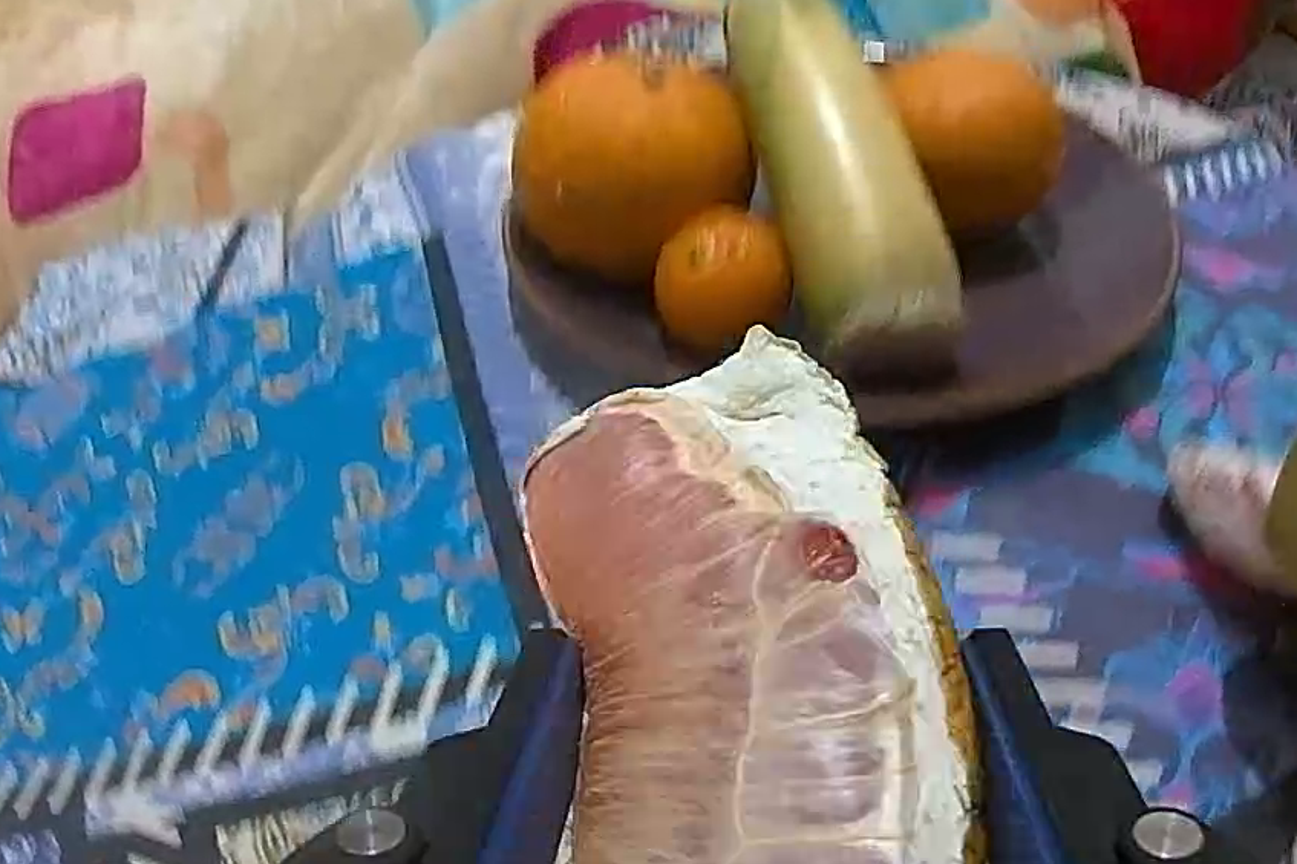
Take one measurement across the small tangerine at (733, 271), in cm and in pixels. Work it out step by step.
Actual size ≈ 3.5 cm
Opposite edges: (654, 310), (785, 247)
Apparent size = √((785 − 654)² + (310 − 247)²) = 145 px
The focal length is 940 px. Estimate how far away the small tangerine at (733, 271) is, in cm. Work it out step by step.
Depth = focal length × actual size / apparent size = 940 × 3.5 / 145 = 22.7 cm
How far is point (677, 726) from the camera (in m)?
0.110
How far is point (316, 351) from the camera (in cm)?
24.1
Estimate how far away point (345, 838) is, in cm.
7.4
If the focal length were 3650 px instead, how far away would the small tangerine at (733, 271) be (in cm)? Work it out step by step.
Depth = focal length × actual size / apparent size = 3650 × 3.5 / 145 = 88.1 cm
